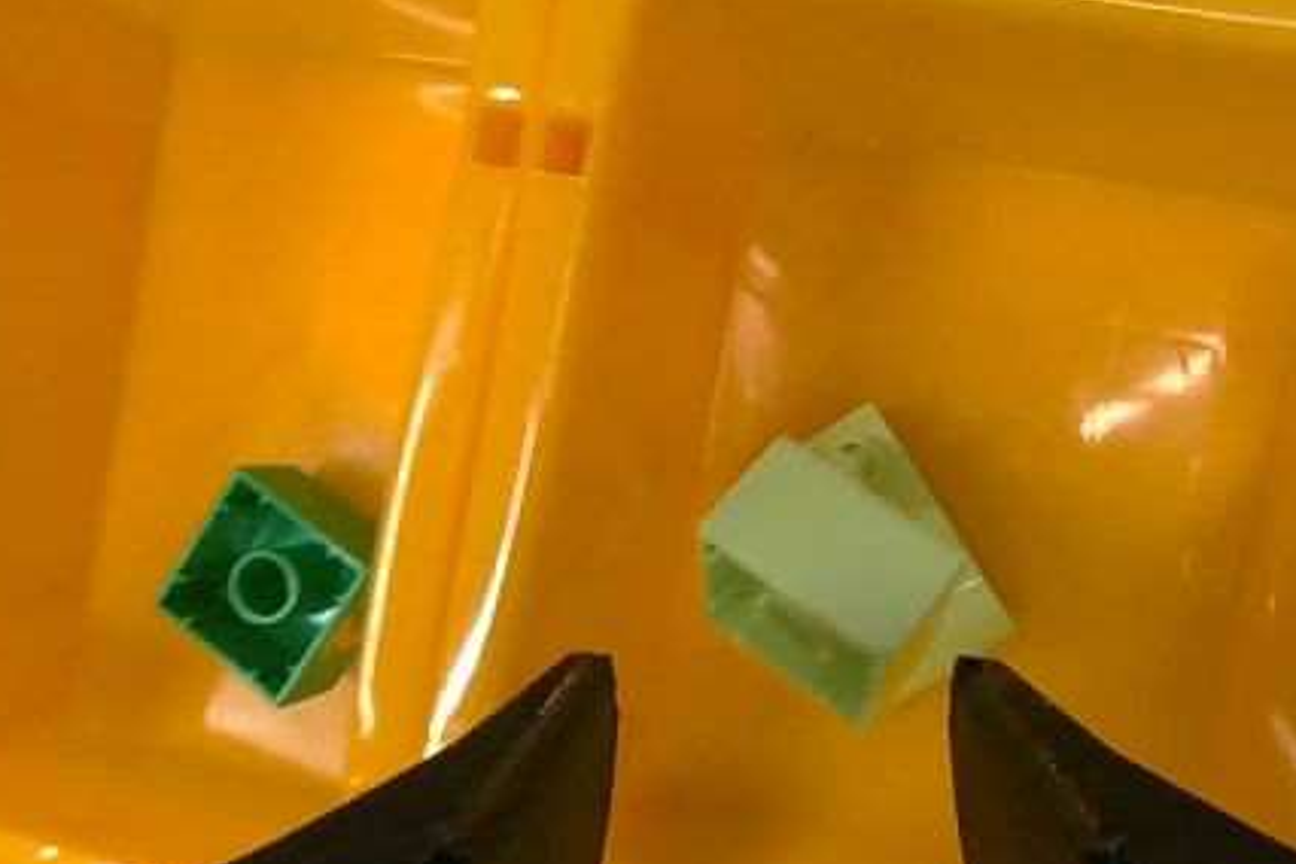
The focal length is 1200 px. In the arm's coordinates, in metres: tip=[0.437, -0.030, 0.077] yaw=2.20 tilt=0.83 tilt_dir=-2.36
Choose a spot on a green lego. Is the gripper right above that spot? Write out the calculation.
Green lego: at (263, 588)
Going straight down, the gripper lands at: (830, 632)
Offset right in the picture ≈ -0.103 m
Offset up in the picture ≈ 0.006 m
Picture right, in the arm's axes = (cos(yaw), sin(yaw)) = (cos(2.20), sin(2.20)) = (-0.589, 0.808)
Picture up, in the arm's axes = (-sin(yaw), cos(yaw)) = (-0.808, -0.589)
Move = offset right × picture right + offset up × picture up = -0.103 × (-0.589, 0.808) + 0.006 × (-0.808, -0.589) = (0.056, -0.087) m
Target = tip + move = (0.437, -0.030) + (0.056, -0.087) = (0.493, -0.117) m
Length of the move = √(0.056² + (-0.087)²) = 0.103 m
Lined up (within 0.02 m)? 0.103 ≥ 0.02, so no
